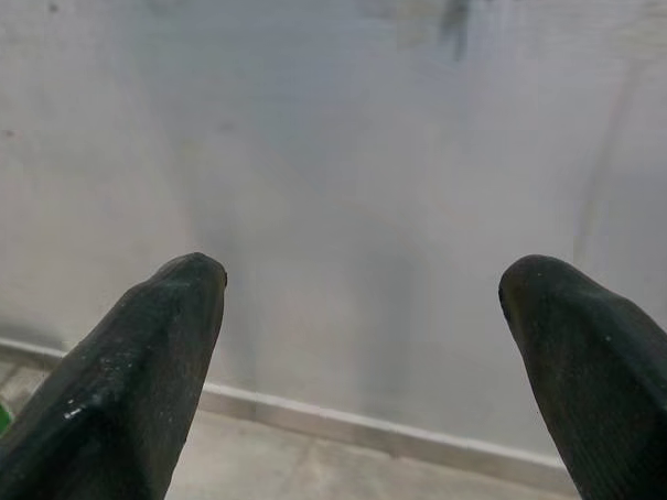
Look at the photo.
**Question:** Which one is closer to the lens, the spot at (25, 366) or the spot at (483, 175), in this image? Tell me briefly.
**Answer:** Should be the spot at (483, 175).

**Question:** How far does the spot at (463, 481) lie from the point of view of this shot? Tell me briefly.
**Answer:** 86.4 centimetres or so.

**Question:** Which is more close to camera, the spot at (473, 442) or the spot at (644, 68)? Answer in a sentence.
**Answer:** That's the spot at (644, 68).

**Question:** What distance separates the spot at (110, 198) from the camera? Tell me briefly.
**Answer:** Estimated at 77.5 centimetres.

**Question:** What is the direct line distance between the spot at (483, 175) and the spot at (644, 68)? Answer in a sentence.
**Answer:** They're about 18.6 centimetres apart.

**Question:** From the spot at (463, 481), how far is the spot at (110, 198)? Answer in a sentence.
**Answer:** The distance is about 83.6 centimetres.

